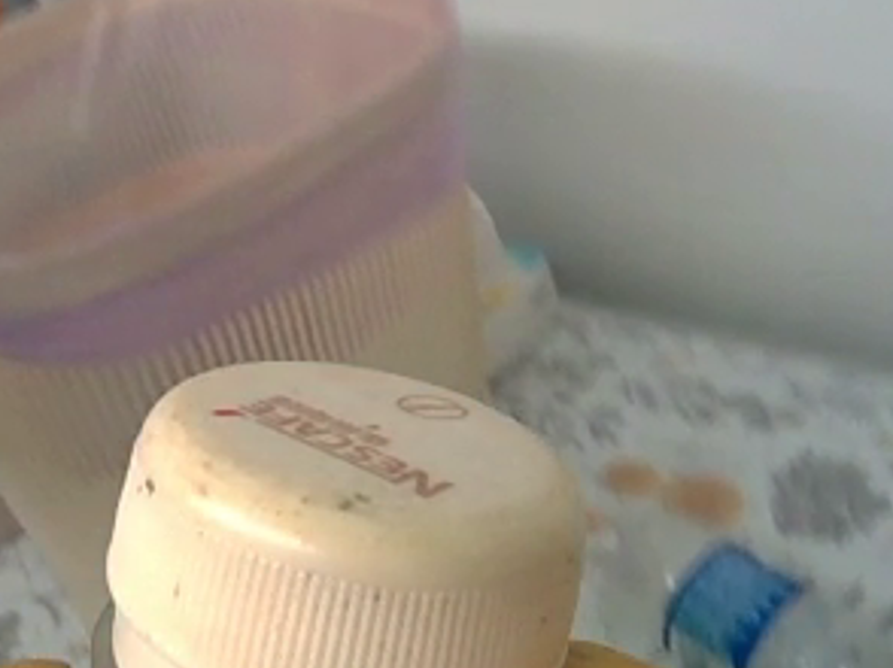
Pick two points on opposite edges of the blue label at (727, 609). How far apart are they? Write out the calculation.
Actual span: about 4.5 cm
Opposite edges: (703, 648), (758, 561)
Apparent span = sqrt((758 - 703)^2 + (648 - 561)^2) = 103 px
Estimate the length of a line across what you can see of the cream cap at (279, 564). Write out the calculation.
Actual span: about 3.1 cm
Opposite edges: (117, 527), (570, 631)
Apparent span = sqrt((570 - 117)^2 + (631 - 527)^2) = 465 px
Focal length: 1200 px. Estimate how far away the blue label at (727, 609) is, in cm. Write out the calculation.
Distance from the camera = focal length * actual span / apparent span = 1200 * 4.5 / 103 = 52.4 cm
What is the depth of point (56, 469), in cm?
45.0
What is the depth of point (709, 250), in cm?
75.5
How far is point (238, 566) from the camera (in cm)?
7.1
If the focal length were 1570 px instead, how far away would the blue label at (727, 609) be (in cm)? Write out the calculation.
Distance from the camera = focal length * actual span / apparent span = 1570 * 4.5 / 103 = 68.6 cm
